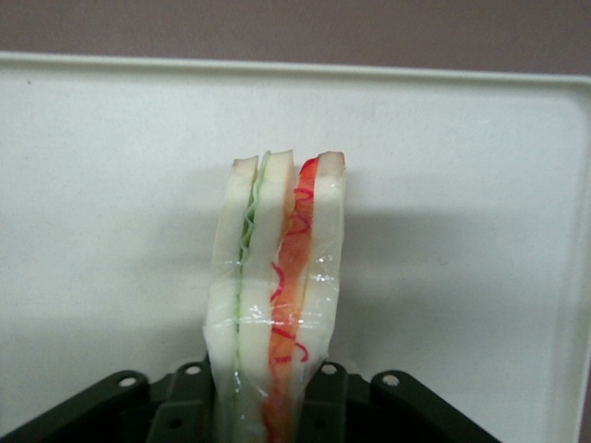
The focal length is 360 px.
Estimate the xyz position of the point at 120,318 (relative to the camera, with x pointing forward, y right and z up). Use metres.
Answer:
(0.202, -0.101, -0.053)

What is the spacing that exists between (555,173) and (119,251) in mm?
257

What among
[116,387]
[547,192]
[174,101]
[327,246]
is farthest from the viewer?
[547,192]

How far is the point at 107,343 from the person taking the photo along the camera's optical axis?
20.4 centimetres

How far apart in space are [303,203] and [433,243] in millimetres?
116

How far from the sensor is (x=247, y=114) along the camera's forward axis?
0.630 ft

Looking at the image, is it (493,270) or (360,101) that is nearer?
(360,101)

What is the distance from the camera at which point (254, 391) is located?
0.107 metres

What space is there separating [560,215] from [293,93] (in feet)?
0.583

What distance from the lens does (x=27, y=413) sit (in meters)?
0.206

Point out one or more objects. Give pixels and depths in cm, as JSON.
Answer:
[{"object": "sandwich", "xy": [277, 295], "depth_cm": 11.6}, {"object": "tray", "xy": [111, 185], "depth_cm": 19.0}]

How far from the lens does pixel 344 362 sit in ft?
0.719

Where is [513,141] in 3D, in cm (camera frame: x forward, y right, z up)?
(20.8, 12.6, 5.0)

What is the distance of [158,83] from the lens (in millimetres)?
184

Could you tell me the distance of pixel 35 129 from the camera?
0.182m

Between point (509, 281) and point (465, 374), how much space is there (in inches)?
2.59

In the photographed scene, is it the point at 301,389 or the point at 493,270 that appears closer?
the point at 301,389

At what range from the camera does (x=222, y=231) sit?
0.130 m
